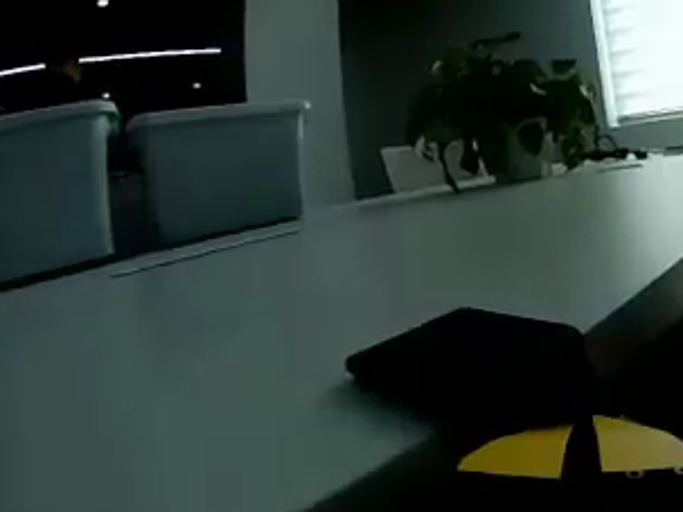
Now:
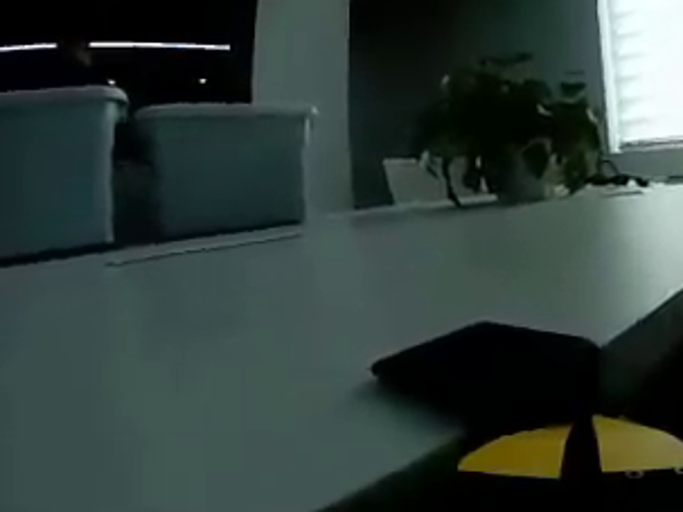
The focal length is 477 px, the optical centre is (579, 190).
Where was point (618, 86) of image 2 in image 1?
[612, 61]
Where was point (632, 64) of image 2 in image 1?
[624, 38]
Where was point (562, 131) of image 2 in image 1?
[557, 109]
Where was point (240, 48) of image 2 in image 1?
[231, 50]
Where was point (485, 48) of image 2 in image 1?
[477, 31]
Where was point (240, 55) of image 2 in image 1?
[231, 56]
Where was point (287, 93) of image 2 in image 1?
[280, 90]
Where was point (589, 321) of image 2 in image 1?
[578, 302]
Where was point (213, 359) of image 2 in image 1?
[201, 363]
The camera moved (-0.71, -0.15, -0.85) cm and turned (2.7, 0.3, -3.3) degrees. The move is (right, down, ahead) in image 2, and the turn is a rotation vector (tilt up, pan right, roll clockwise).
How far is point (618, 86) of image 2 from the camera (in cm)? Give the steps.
Same point in image 1: (612, 61)
Lens distortion: small
Corrected for the turn = (612, 61) rotated by (-2.7, -0.3, 3.3) degrees = (616, 87)
Parallax in x = 616 - 618 = -2 px, too small to triangulate
Depth by eye: about 270.8 cm
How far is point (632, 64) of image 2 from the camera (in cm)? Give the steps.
Same point in image 1: (624, 38)
Lens distortion: small
Corrected for the turn = (624, 38) rotated by (-2.7, -0.3, 3.3) degrees = (629, 65)
Parallax in x = 629 - 632 = -3 px, too small to triangulate
Depth by eye: about 264.3 cm
